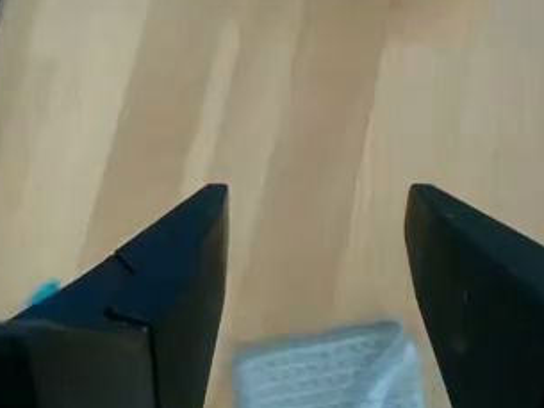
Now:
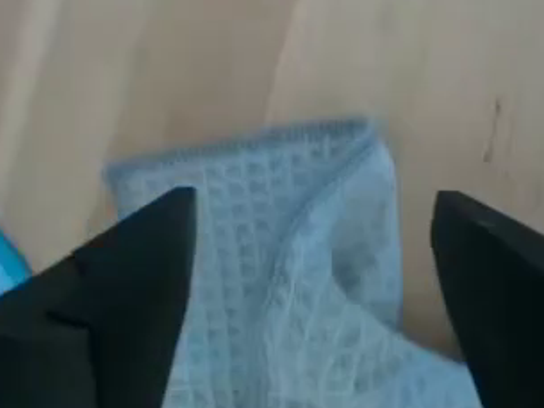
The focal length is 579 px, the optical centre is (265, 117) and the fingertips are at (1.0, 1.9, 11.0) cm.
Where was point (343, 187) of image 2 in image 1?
[387, 374]
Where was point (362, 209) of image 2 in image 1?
[400, 387]
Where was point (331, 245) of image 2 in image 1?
out of view
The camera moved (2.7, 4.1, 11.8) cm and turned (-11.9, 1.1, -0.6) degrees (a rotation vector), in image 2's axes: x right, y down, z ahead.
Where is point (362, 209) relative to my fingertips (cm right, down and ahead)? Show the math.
Same point in image 1: (400, 387)
Lens distortion: small
Corrected for the turn = (400, 387) rotated by (11.9, -1.1, 0.6) degrees = (377, 252)
Parallax in y = 252 - 209 = 43 px
Pixels from centre = 252 - 117 = 135 px
Depth = (focal length * move down - pixels from centre * move ahead) / parallax = (579 * 4.1 - 135 * 11.8) / 43 = (2373.9 - 1593) / 43 = 780.9 / 43 = 18.2 cm
Right of the camera = (x - centre x) * depth / focal length = (362 - 265) * 18.2 / 579 = 3.0 cm
Down from the camera = (y - centre y) * depth / focal length = (209 - 117) * 18.2 / 579 = 2.9 cm
Offset = (right, down, depth) - fingertips = (3.0, 2.9, 18.2) - (1.0, 1.9, 11.0) = (2.0, 1.0, 7.2) cm
Between the fingers? no
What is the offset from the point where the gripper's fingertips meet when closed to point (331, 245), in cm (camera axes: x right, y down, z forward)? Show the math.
Same point in image 1: out of view, so can't triangulate
Depth: about 17.4 cm
Right of the camera = (x - centre x) * depth / focal length = (331 - 265) * 17.4 / 579 = 2.0 cm
Down from the camera = (y - centre y) * depth / focal length = (245 - 117) * 17.4 / 579 = 3.8 cm
Offset = (right, down, depth) - fingertips = (2.0, 3.8, 17.4) - (1.0, 1.9, 11.0) = (1.0, 1.9, 6.4) cm
Between the fingers? no
